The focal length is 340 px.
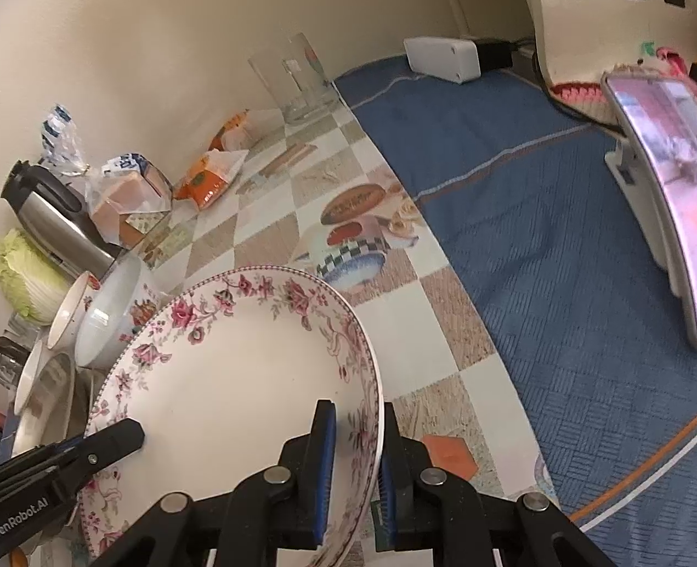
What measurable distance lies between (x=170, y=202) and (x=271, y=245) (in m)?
0.307

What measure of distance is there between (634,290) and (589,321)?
0.113 ft

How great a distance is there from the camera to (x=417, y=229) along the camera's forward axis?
21.0 cm

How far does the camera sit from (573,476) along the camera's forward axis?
0.317 ft

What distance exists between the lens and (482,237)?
0.186 metres

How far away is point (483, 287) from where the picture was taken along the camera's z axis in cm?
16.7

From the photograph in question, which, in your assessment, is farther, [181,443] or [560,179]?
[560,179]

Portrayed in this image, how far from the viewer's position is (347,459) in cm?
11.3

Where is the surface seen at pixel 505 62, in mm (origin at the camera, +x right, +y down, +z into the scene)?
(190, -279, 317)

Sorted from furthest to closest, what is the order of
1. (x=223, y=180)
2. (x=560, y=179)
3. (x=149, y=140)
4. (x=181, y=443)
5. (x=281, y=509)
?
(x=149, y=140), (x=223, y=180), (x=560, y=179), (x=181, y=443), (x=281, y=509)

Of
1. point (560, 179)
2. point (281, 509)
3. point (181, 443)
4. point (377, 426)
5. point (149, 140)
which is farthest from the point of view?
point (149, 140)

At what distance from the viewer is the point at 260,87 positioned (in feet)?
1.585

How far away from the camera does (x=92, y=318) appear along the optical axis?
0.897ft

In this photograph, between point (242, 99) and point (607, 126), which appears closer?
point (607, 126)

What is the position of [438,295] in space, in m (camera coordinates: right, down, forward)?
(0.048, 0.006, 0.176)

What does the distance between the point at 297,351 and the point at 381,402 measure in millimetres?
66

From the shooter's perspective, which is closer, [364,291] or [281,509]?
[281,509]

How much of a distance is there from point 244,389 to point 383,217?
145 mm

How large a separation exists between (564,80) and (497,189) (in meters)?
0.196

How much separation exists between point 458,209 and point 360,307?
3.53 inches

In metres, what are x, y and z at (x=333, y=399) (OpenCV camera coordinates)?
(-0.006, 0.048, 0.134)

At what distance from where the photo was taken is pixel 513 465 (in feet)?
0.365

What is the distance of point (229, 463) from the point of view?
0.134 metres
